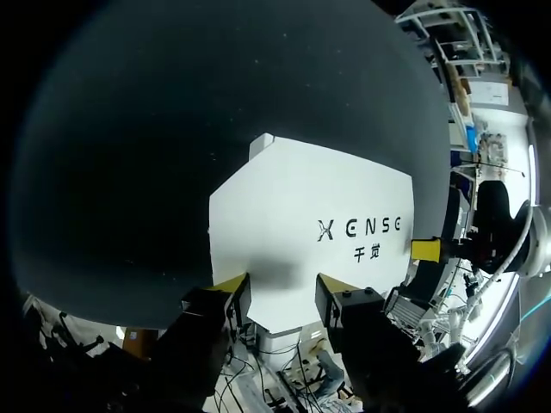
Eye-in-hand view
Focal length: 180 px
Looking at the point at (306, 294) and the point at (219, 200), what sits nearer the lens is the point at (219, 200).
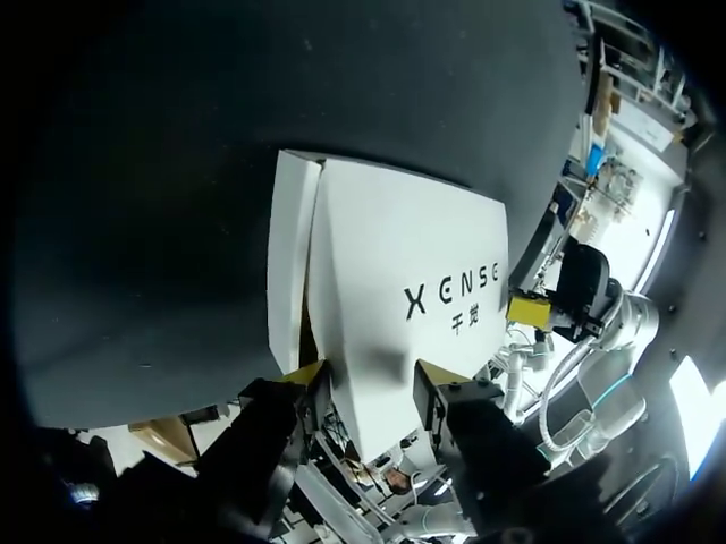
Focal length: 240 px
Looking at the point at (401, 390) and the point at (558, 146), what sits nearer the lens is the point at (401, 390).
